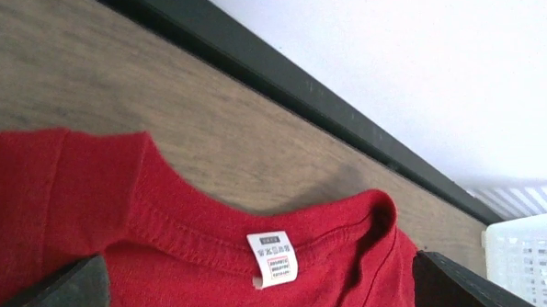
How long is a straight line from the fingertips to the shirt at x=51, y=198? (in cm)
5.5 centimeters

